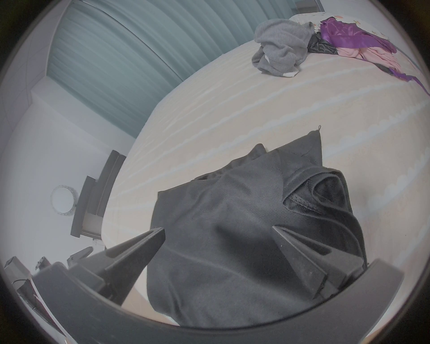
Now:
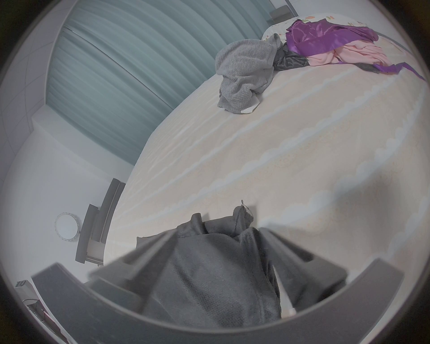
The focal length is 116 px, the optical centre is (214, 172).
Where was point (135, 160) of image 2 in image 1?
[137, 133]
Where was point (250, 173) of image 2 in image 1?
[305, 115]
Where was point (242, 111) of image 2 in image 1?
[284, 74]
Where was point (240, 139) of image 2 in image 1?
[288, 93]
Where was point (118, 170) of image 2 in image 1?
[118, 142]
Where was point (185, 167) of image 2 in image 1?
[223, 116]
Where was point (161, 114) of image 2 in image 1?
[169, 85]
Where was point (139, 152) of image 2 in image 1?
[142, 124]
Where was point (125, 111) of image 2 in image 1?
[132, 80]
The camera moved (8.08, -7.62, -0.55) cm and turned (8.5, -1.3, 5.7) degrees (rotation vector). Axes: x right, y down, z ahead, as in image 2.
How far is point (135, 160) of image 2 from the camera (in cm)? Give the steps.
In image 1: (137, 133)
Lens distortion: too large to triangulate
Depth ≈ 209.9 cm
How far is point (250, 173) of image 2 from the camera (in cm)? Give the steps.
In image 1: (305, 115)
Lens distortion: too large to triangulate
Depth ≈ 14.5 cm
